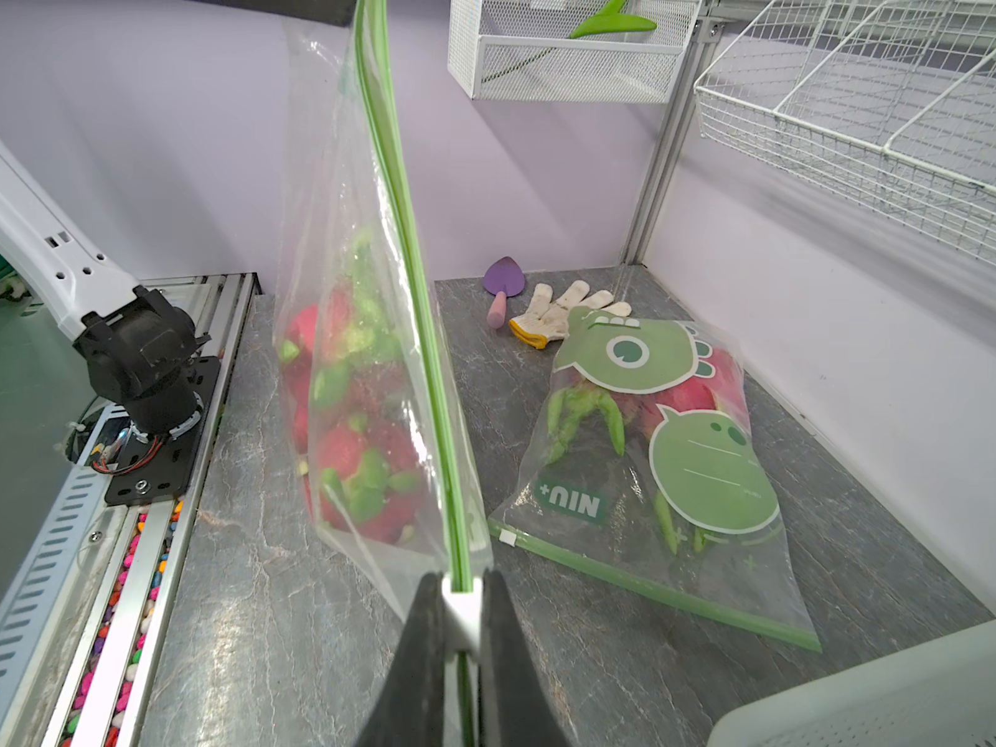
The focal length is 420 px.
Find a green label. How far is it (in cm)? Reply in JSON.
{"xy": [560, 496], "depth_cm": 39.3}
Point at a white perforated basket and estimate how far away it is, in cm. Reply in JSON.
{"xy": [515, 58], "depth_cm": 48.2}
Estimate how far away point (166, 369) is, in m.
0.409
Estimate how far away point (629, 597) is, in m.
0.369
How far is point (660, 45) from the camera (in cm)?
50.5
